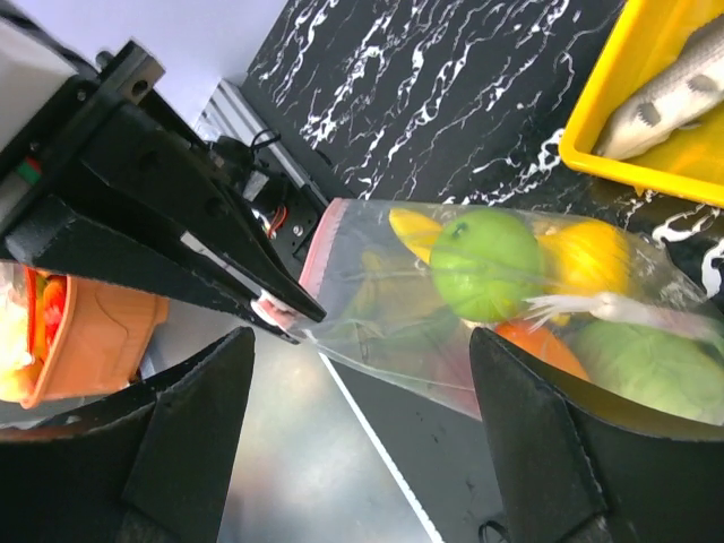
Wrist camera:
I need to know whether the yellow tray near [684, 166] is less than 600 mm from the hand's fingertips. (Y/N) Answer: Y.
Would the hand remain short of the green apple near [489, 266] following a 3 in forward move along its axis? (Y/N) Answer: Y.
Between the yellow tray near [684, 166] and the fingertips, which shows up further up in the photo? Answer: The yellow tray near [684, 166].
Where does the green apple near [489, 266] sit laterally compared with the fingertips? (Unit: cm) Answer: 8 cm to the right.
